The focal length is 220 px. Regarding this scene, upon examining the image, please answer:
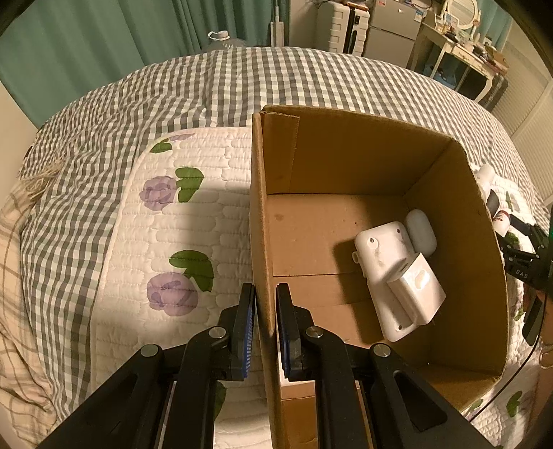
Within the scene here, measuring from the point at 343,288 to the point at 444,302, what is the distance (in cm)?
11.0

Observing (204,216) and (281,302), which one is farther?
(204,216)

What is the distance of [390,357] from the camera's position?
0.062m

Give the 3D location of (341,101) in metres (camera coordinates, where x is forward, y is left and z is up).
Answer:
(0.301, -0.105, 0.194)

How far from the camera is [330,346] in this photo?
0.230 ft

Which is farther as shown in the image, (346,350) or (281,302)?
(281,302)

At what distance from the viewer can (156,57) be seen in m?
1.102

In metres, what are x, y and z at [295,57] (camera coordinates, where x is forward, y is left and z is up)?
(0.320, -0.040, 0.305)

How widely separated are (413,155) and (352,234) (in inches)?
3.81

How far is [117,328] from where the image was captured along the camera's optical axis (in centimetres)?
14.3

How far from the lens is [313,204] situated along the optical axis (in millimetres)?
214

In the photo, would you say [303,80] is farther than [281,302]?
Yes

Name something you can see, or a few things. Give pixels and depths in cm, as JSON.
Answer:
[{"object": "cardboard box", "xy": [380, 175], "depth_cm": 19.6}]

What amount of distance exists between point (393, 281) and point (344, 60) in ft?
1.346

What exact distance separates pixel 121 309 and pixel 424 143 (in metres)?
0.308

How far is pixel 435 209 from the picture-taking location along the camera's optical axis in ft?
0.590

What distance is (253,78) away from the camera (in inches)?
12.15

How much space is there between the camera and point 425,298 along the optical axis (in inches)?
5.68
